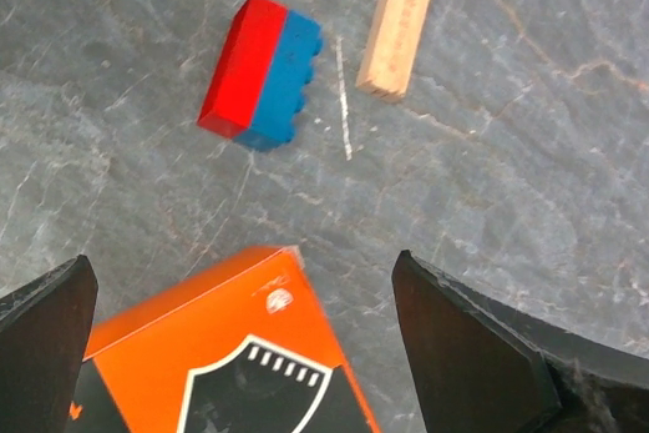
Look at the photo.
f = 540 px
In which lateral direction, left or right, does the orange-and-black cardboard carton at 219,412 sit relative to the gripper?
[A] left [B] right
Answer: A
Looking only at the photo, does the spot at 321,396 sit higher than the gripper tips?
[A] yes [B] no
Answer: B
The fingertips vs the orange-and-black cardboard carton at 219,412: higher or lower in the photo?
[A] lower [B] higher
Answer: B
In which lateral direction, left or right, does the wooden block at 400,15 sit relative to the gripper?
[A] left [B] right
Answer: B
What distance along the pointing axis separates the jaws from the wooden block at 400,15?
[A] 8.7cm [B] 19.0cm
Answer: B
